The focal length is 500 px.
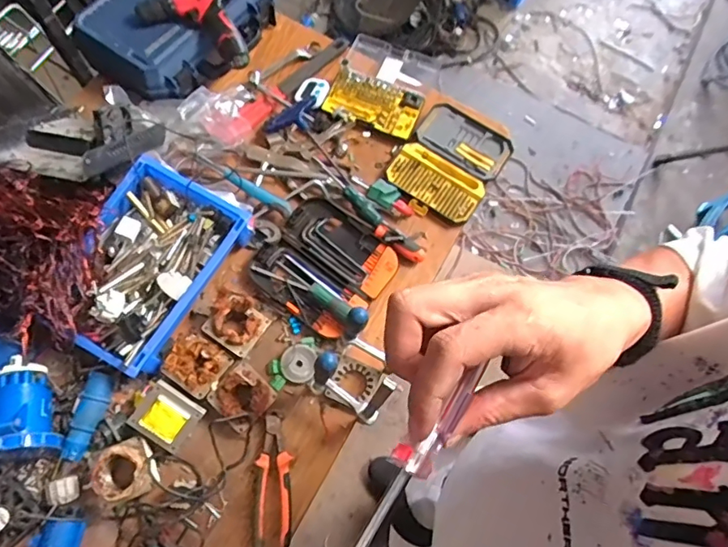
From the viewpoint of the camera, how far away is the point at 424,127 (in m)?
1.031

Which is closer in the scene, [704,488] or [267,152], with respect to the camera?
[704,488]

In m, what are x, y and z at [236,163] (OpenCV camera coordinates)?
(-0.248, -0.213, 0.965)

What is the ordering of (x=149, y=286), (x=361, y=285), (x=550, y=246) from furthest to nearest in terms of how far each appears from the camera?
1. (x=550, y=246)
2. (x=361, y=285)
3. (x=149, y=286)

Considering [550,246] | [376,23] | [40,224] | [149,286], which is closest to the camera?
[40,224]

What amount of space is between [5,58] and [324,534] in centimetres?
147.3

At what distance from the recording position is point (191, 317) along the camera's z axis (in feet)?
2.802

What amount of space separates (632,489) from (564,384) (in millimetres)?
87

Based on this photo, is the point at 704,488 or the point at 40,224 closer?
the point at 704,488

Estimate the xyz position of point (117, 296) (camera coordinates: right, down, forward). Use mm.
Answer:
(-380, 36, 764)

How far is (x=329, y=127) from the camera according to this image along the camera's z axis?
1.003 m

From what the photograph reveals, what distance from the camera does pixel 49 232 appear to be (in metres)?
0.720

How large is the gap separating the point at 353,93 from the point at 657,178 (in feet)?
5.360

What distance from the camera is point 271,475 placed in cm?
77.4

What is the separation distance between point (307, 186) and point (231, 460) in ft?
1.660

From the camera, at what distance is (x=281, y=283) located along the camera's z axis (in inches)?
34.76

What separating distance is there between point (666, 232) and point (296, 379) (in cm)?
169.1

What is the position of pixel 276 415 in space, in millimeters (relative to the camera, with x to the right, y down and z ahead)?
(-140, 229, 799)

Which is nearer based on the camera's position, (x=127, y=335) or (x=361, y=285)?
(x=127, y=335)

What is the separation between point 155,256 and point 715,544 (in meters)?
0.786

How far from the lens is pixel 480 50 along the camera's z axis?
234.0 cm

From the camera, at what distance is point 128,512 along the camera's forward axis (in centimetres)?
73.3

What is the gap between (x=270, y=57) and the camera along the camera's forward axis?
3.613 ft
